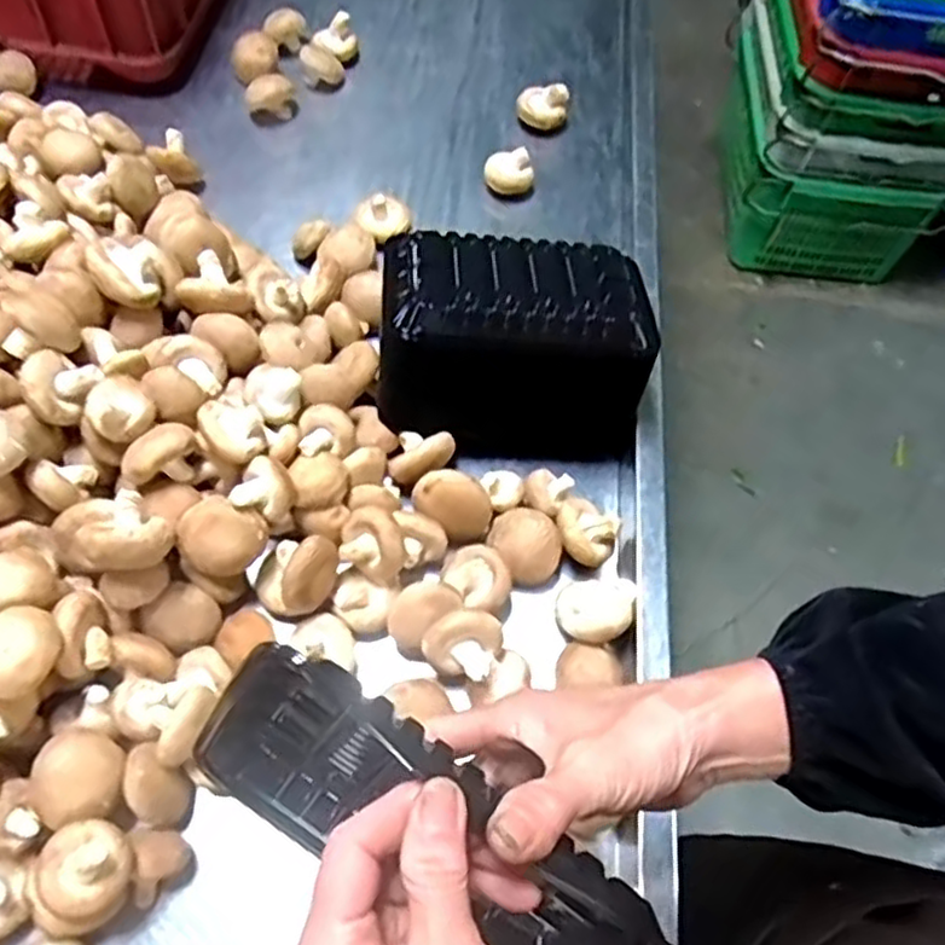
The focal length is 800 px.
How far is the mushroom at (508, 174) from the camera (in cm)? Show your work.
Opposite edges: (518, 146), (518, 197)
Real span ≈ 4.8 cm
Span in pixels = 197 - 146 = 51 px
Depth = focal length * real span / span in pixels = 800 * 4.8 / 51 = 75.3 cm
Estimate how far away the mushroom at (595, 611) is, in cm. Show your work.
Opposite edges: (554, 611), (635, 611)
Real span ≈ 5.5 cm
Span in pixels = 635 - 554 = 81 px
Depth = focal length * real span / span in pixels = 800 * 5.5 / 81 = 54.3 cm
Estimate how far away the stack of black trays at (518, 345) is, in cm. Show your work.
Opposite edges: (379, 345), (660, 345)
Real span ≈ 21.3 cm
Span in pixels = 660 - 379 = 281 px
Depth = focal length * real span / span in pixels = 800 * 21.3 / 281 = 60.6 cm
